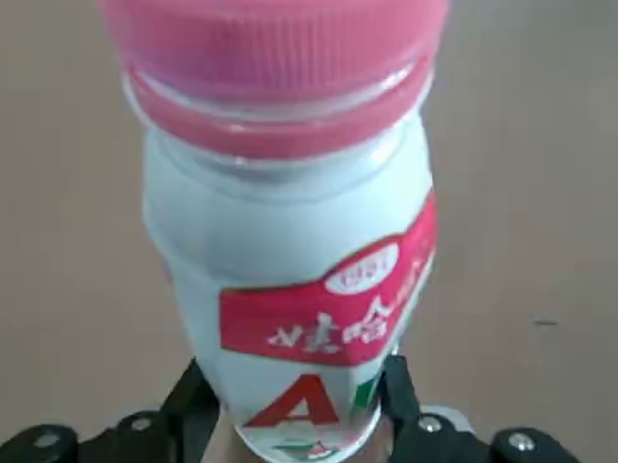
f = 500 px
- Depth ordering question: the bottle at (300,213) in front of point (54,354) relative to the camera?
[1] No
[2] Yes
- 2
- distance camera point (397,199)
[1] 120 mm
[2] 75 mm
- 2
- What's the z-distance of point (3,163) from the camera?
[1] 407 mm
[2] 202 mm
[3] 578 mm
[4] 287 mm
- 4
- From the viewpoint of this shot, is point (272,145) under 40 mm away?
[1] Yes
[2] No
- 2
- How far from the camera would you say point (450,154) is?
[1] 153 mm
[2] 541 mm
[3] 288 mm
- 3
